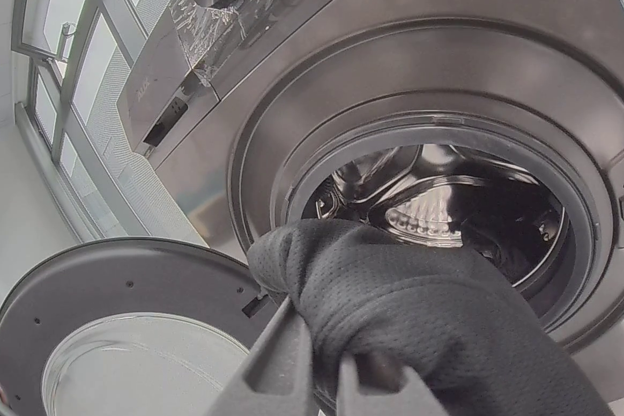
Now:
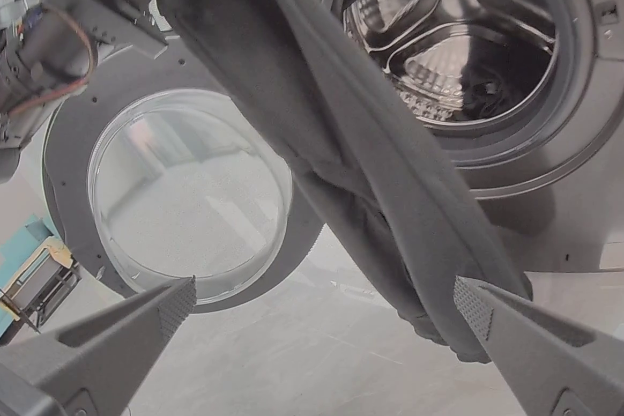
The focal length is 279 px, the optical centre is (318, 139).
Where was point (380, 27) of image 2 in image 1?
[357, 181]
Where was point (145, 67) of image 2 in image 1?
[89, 290]
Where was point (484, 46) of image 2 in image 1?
[469, 193]
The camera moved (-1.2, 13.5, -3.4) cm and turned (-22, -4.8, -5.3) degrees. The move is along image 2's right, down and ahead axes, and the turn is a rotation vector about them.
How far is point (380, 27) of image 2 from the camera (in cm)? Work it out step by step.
Same point in image 1: (357, 181)
Lens distortion: too large to triangulate
Depth by eye ≈ 61.9 cm
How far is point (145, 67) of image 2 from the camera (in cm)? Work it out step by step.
Same point in image 1: (89, 290)
Lens distortion: too large to triangulate
Depth by eye ≈ 31.8 cm
